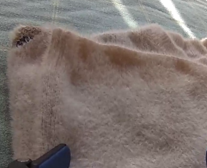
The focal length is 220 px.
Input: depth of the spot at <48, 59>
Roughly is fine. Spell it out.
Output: Nineteen centimetres
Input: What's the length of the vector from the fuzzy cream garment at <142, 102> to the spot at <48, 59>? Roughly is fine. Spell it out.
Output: Nine centimetres
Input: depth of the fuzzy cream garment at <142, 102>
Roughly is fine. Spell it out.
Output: Twenty centimetres
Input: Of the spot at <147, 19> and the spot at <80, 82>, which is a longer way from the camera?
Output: The spot at <147, 19>
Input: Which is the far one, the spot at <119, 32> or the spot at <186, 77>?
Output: The spot at <119, 32>
